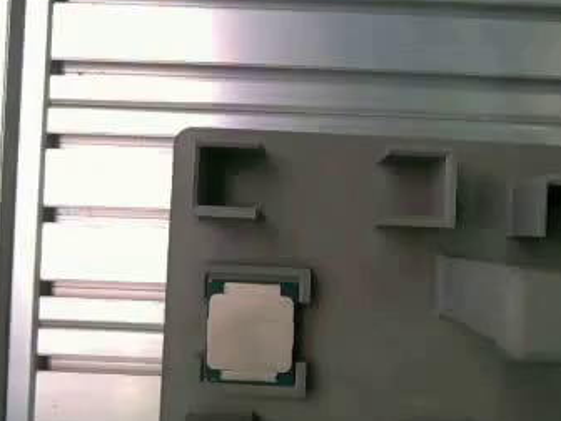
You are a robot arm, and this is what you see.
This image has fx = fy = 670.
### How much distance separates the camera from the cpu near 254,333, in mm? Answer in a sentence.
The cpu near 254,333 appears at a camera distance of 335 mm.

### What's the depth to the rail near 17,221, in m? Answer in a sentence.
Measured from the camera, the rail near 17,221 is 0.360 m away.

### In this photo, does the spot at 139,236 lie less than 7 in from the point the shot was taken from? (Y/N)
N

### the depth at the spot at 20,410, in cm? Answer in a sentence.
The camera sees the spot at 20,410 at a depth of 35.8 cm.

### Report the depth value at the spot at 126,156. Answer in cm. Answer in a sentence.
The spot at 126,156 sits 36.1 cm from the camera.

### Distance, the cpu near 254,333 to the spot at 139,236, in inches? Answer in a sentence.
The distance from the cpu near 254,333 to the spot at 139,236 is 3.3 in.

